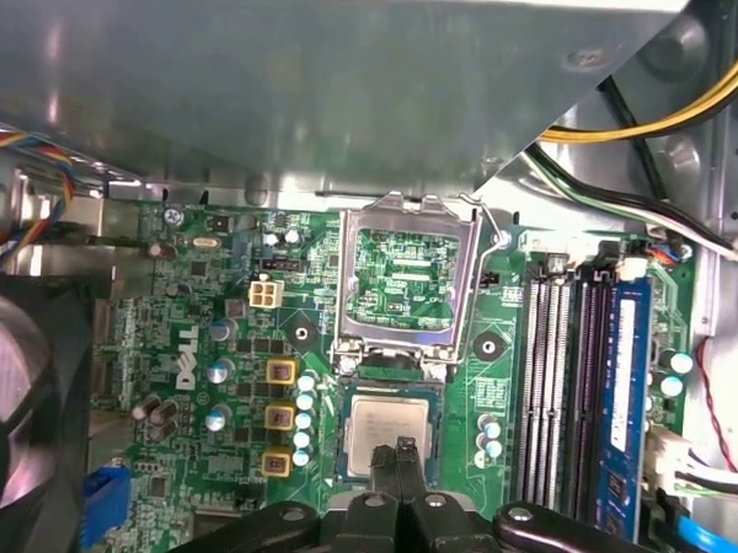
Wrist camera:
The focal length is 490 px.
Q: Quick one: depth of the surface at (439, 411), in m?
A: 0.193
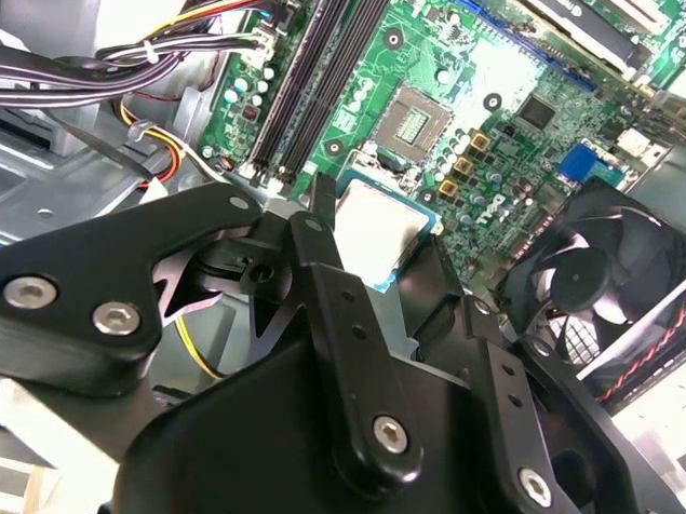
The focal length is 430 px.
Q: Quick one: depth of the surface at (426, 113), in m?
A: 0.274
